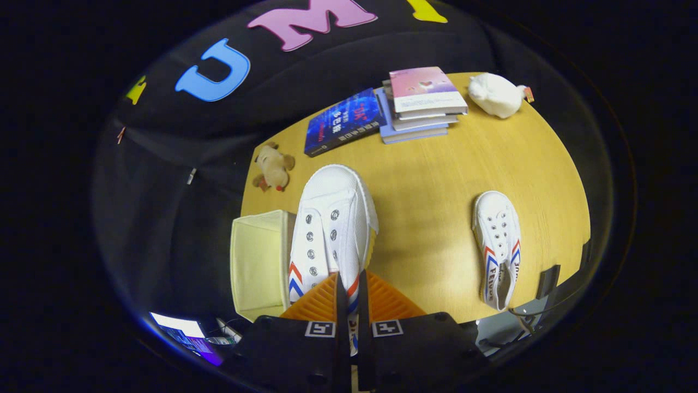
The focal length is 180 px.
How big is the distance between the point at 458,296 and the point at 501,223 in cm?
17.3

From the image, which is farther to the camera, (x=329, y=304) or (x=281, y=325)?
(x=329, y=304)

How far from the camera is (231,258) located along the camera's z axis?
32.5 centimetres

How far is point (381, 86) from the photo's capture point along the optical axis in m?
0.534

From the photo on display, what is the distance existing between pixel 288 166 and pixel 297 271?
0.491 meters

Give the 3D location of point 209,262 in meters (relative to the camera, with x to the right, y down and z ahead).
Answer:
(-0.800, 0.372, 0.699)

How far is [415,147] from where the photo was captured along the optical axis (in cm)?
38.4

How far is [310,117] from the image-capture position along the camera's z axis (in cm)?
64.6

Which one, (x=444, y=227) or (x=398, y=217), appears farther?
(x=398, y=217)

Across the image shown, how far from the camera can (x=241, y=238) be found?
360mm

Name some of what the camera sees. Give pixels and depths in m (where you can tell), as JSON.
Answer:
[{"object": "open storage box", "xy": [259, 262], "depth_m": 0.393}, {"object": "white shoe", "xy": [332, 218]}]

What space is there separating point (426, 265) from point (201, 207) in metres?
1.111

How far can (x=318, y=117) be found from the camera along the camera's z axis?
1.750 feet

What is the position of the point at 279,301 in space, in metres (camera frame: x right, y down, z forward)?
(-0.211, 0.317, 0.405)

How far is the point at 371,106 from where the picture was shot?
40.3 centimetres

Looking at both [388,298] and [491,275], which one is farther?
[491,275]

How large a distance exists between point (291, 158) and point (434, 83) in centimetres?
51.4

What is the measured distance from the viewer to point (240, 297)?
30.0 centimetres
